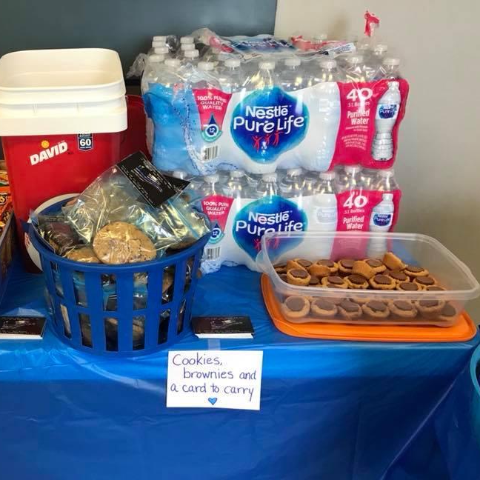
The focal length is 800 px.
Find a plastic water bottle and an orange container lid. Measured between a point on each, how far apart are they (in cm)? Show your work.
Plastic water bottle: at (145, 87), depth ≈ 142.2 cm
Orange container lid: at (364, 330), depth ≈ 133.9 cm
Difference across the image ≈ 55.9 cm
Depth difference = 142.2 - 133.9 = 8.3 cm
Total distance = √(difference across the image² + depth difference²) = √(55.9² + 8.3²) = 56.5 cm
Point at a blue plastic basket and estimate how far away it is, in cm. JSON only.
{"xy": [120, 300], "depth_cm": 123.5}
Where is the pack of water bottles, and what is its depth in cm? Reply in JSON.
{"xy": [270, 104], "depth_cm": 139.0}
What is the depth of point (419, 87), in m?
1.646
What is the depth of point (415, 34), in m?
1.613
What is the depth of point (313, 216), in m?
1.477
